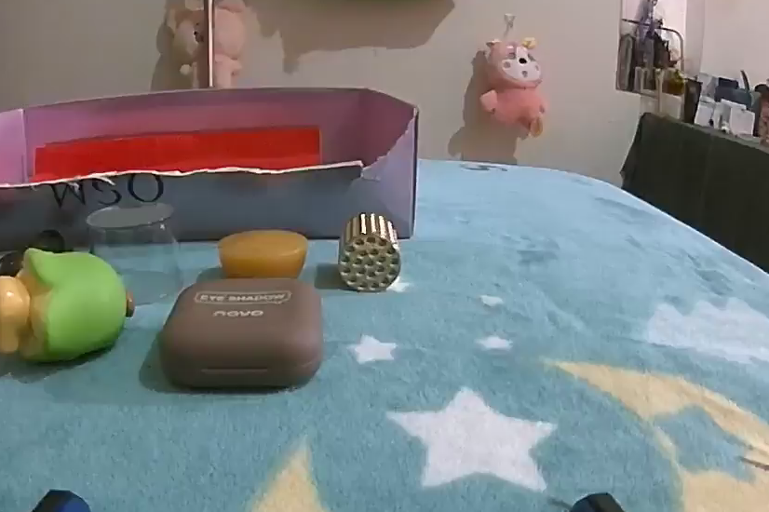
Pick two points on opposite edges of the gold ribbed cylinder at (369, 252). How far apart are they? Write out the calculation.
Real size ~ 2.4 cm
Opposite edges: (339, 252), (399, 252)
Size in the image = 399 - 339 = 60 px
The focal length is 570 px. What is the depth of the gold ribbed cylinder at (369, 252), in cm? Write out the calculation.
Distance from the camera = focal length * real size / size in the image = 570 * 2.4 / 60 = 22.8 cm
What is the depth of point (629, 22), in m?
1.222
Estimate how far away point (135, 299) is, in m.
0.214
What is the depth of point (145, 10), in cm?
120.5
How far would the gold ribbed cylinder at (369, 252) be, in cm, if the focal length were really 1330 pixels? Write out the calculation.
Distance from the camera = focal length * real size / size in the image = 1330 * 2.4 / 60 = 53.2 cm
